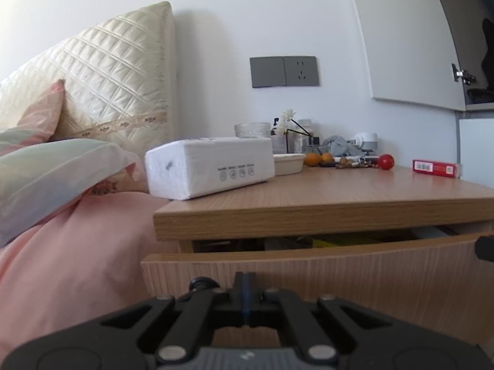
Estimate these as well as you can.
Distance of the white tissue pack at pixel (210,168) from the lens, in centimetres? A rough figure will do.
25 centimetres
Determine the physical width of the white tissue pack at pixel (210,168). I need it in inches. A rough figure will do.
2 inches
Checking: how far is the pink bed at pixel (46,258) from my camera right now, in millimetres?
187 millimetres
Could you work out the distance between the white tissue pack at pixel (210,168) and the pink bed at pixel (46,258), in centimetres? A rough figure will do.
19 centimetres
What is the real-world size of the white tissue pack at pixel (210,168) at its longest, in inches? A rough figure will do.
6 inches
